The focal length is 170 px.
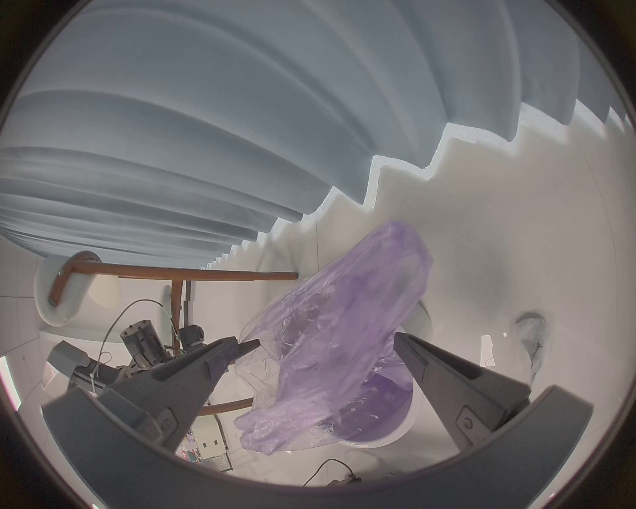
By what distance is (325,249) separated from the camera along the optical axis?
21.04 inches

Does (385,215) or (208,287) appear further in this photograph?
(208,287)

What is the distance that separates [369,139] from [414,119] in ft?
0.44

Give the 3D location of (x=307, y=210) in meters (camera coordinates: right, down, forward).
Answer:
(-0.033, -0.149, 0.558)

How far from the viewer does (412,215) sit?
35.1cm

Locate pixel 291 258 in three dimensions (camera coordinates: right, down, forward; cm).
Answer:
(-9.9, 1.2, 65.2)

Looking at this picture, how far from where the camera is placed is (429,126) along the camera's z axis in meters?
0.23

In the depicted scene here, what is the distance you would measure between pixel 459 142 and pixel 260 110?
407mm

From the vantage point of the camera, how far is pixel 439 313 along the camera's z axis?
29.2 cm

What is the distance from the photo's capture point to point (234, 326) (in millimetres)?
977

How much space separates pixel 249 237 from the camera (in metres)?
0.78

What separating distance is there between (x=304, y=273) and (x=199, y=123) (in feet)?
1.68

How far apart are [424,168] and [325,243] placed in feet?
1.13

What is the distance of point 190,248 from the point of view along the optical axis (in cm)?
87.0

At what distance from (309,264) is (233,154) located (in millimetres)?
397

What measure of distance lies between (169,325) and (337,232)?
522 millimetres

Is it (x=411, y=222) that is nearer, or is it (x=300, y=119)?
(x=300, y=119)

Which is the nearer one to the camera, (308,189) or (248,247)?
(308,189)

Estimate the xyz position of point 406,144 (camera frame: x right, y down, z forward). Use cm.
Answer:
(19.5, -24.1, 30.6)

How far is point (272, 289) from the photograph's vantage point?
724mm

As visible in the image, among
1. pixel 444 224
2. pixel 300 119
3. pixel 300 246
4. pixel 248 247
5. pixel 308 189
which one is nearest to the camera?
pixel 300 119

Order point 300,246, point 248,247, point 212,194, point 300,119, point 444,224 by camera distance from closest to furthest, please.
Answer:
point 300,119 → point 444,224 → point 212,194 → point 300,246 → point 248,247

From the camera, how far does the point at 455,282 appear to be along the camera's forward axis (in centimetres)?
27.6
